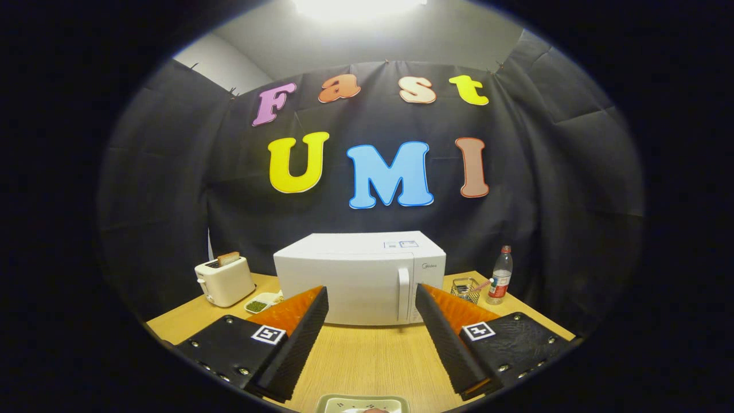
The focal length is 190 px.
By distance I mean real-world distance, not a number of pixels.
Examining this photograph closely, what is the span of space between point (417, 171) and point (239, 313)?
0.913 meters

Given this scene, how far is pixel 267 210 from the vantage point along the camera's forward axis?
0.786 metres

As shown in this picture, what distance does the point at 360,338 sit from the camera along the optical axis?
36.5 cm

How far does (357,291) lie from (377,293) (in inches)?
1.81

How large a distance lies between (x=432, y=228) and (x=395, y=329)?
1.595ft

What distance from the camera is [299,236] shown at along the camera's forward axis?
2.594 feet

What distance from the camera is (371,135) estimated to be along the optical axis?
75.3cm

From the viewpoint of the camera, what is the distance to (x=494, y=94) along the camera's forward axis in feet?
2.116

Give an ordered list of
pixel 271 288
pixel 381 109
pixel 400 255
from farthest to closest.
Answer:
pixel 381 109
pixel 271 288
pixel 400 255

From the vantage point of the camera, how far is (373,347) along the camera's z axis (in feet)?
1.066

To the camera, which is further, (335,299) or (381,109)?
(381,109)

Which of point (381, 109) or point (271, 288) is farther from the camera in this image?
point (381, 109)

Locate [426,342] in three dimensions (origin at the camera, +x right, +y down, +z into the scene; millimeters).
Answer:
(129, 347, 329)

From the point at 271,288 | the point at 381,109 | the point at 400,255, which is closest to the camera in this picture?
the point at 400,255

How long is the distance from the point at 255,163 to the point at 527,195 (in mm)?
1325

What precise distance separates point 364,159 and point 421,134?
28.1 cm

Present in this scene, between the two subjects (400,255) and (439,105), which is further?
(439,105)

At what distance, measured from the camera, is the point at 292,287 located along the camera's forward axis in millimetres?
400

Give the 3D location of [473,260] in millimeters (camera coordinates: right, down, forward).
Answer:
(454, 238, 735)

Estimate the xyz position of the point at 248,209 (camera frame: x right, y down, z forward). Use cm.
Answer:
(-61.0, -2.4, 78.4)

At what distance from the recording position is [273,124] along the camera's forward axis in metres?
0.785

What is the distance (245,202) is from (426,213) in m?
0.861

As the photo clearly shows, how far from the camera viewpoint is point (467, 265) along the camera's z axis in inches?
29.02
